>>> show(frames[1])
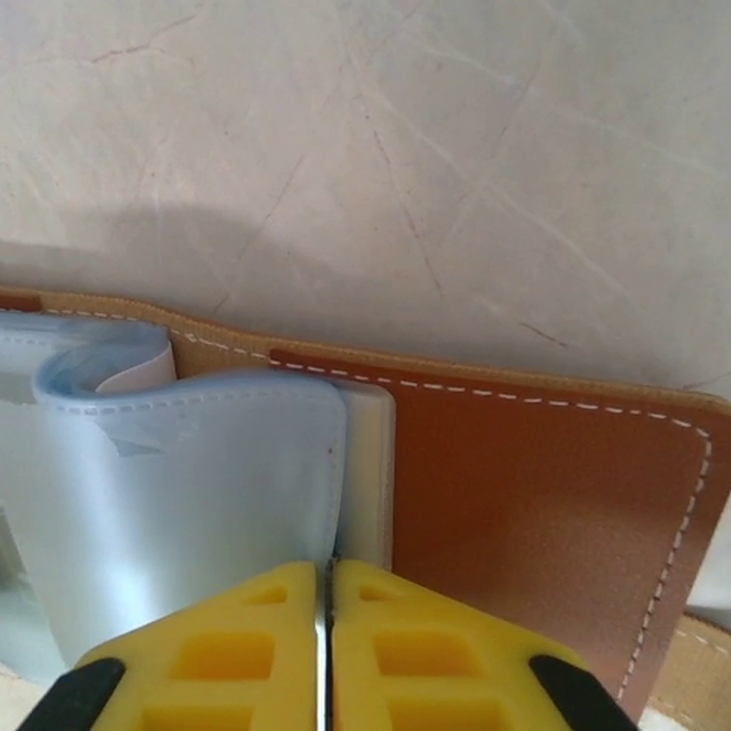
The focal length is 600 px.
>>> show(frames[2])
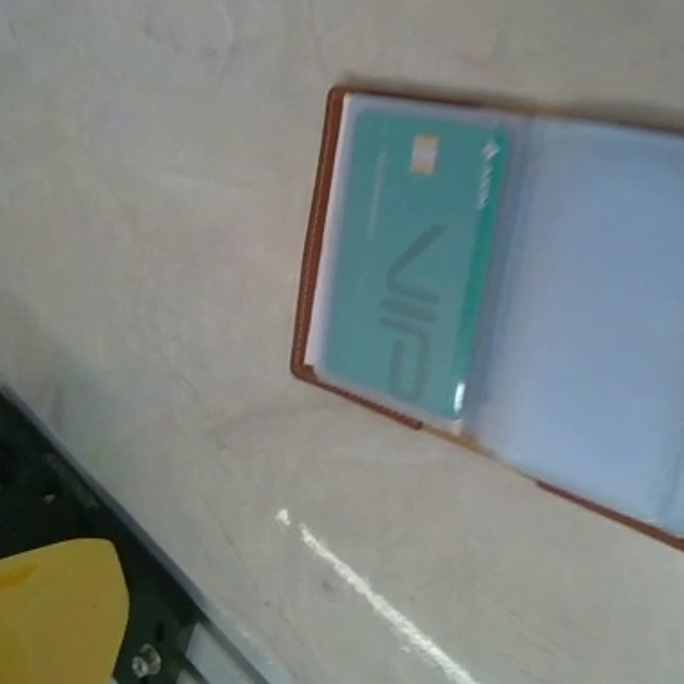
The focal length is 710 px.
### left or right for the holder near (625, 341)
right

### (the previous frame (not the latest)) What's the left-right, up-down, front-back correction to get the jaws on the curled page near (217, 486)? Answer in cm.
left by 1.6 centimeters / up by 1.8 centimeters / forward by 0.3 centimeters

